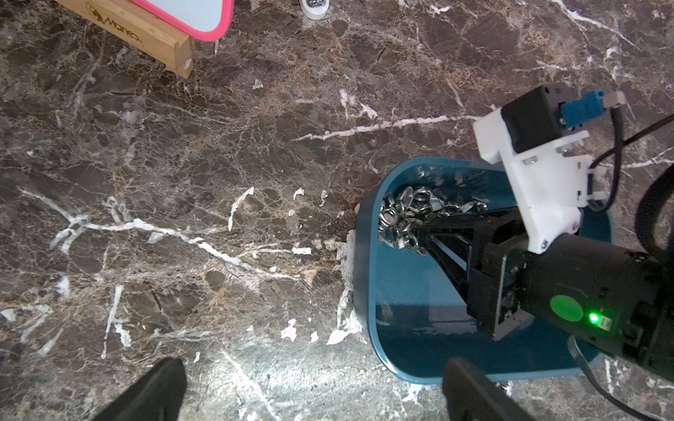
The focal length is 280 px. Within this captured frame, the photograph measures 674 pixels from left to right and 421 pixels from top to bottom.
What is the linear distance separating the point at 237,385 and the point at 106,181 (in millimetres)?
196

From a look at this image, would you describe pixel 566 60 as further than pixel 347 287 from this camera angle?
Yes

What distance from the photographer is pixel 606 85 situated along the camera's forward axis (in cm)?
38.6

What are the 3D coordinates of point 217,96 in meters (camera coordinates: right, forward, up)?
(-0.108, 0.241, 0.096)

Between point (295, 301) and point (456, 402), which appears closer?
point (456, 402)

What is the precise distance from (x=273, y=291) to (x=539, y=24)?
1.392ft

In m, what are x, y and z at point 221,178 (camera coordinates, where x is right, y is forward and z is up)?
(-0.103, 0.238, 0.027)

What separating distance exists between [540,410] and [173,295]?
0.403 metres

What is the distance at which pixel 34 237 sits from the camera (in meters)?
0.193

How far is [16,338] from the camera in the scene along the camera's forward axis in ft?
0.608

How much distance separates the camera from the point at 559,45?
367 mm

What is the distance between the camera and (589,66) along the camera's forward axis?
1.247ft

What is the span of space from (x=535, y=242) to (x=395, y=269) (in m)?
0.122

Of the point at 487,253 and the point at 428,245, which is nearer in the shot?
the point at 487,253

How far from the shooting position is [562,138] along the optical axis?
168 mm

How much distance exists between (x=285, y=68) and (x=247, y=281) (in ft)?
0.619

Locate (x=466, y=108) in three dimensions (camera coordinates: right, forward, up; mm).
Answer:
(140, 320, 105)

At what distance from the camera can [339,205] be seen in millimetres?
269

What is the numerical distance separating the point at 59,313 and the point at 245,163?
7.18 inches

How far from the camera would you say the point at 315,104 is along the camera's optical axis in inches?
10.56

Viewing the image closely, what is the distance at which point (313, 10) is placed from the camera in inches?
10.55

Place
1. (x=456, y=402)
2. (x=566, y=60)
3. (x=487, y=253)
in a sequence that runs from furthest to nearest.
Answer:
(x=566, y=60) → (x=487, y=253) → (x=456, y=402)

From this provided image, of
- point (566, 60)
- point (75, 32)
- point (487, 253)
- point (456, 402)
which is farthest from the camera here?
point (566, 60)
